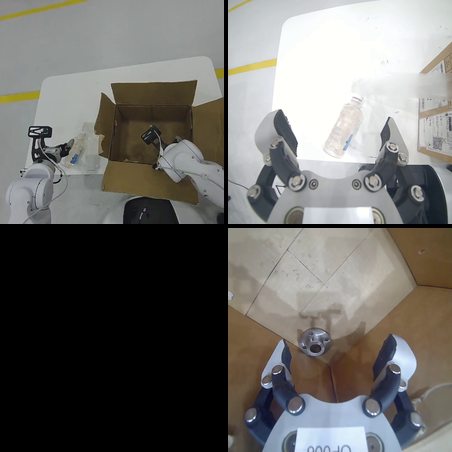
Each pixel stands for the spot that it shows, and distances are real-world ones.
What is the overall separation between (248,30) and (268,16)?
34.4cm

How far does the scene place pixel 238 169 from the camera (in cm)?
100.0

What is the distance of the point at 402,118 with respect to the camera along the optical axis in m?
0.301

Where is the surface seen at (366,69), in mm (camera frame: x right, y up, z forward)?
(87, 140, 338)

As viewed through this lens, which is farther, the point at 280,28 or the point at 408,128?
the point at 280,28

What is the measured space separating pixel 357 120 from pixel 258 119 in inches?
47.94

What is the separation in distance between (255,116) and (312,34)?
1.124 m

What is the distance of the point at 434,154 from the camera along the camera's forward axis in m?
0.212

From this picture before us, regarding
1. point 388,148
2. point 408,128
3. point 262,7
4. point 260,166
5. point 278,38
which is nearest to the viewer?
point 388,148

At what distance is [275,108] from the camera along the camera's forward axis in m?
0.368

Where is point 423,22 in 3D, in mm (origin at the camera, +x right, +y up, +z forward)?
(295, 317, 331)

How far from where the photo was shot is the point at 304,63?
14.85 inches

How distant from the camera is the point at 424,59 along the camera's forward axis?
0.314m

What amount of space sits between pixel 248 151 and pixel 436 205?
1.590m

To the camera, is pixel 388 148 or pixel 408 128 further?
pixel 408 128

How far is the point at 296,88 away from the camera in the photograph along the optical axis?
1.203 ft

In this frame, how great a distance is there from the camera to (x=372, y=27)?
1.170 ft

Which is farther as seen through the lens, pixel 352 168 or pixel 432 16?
pixel 352 168

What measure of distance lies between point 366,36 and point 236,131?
156.8 centimetres

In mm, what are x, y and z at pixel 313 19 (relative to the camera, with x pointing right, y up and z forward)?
(-111, 386, 403)

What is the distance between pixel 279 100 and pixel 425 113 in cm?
46.5

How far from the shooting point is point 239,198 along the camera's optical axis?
95.0 centimetres

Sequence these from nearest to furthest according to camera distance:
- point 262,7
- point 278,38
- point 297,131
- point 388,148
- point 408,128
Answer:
point 388,148, point 408,128, point 297,131, point 278,38, point 262,7
